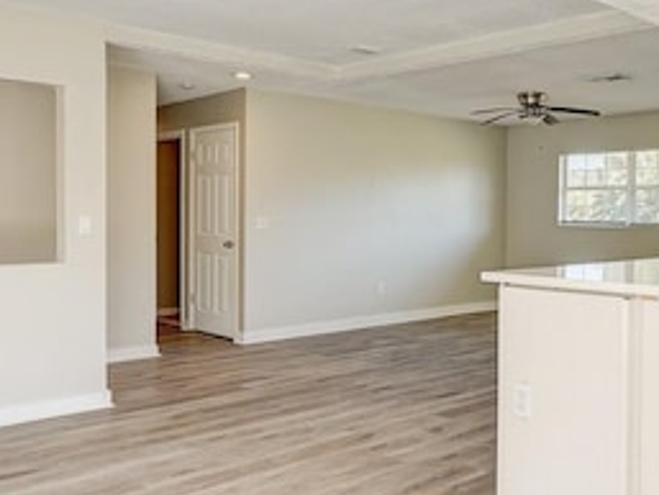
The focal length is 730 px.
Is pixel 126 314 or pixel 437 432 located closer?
pixel 437 432

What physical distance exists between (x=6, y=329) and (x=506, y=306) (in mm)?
3317

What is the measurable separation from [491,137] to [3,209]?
6437 mm

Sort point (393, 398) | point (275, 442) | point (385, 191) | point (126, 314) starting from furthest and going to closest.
point (385, 191) → point (126, 314) → point (393, 398) → point (275, 442)

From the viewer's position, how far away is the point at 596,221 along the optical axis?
29.2 feet

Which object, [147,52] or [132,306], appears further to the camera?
[132,306]

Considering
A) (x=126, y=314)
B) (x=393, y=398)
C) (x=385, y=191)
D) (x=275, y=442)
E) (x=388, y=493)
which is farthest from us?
(x=385, y=191)

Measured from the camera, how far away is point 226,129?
742 cm

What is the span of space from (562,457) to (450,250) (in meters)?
6.74

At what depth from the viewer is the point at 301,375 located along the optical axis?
230 inches

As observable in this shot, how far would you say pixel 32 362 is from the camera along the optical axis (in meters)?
4.78

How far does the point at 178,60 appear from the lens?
5.74 meters

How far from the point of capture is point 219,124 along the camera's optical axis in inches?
297

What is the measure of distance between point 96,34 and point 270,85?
238 centimetres

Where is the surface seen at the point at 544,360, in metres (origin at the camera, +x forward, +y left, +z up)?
(2.56, -0.78, -0.40)

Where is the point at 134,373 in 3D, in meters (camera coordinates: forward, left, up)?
(6.02, 1.53, -1.00)

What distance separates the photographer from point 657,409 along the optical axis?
230 cm

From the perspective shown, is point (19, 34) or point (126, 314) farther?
point (126, 314)

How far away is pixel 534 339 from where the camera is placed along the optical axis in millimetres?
2594

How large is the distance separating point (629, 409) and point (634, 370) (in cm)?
13

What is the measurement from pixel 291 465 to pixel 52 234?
8.30 ft

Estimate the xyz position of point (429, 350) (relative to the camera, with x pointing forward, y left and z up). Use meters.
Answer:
(6.90, -0.98, -0.96)

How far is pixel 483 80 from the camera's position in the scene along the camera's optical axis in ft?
21.3
